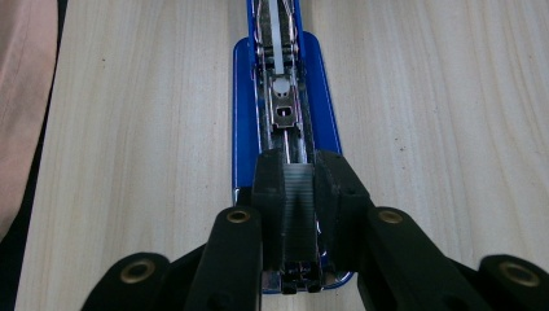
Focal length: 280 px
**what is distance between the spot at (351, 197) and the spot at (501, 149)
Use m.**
0.124 m

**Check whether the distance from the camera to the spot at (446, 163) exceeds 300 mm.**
nope

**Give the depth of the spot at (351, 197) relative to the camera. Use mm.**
73 mm

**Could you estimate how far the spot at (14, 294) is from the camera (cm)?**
16.0 cm

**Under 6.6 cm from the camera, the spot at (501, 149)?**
nope

